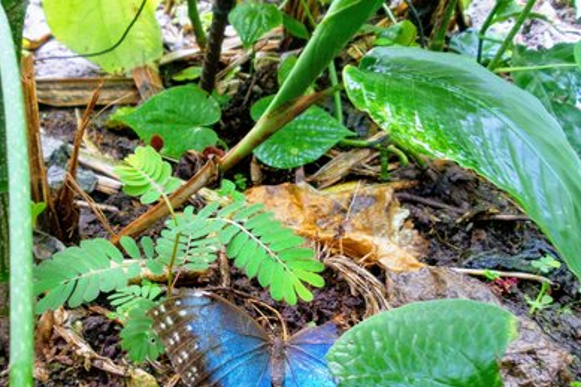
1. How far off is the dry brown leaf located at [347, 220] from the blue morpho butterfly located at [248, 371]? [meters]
It comes to 0.223 meters.
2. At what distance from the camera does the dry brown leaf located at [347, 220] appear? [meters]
Approximately 0.552 meters.
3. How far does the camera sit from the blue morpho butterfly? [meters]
0.365 meters from the camera.
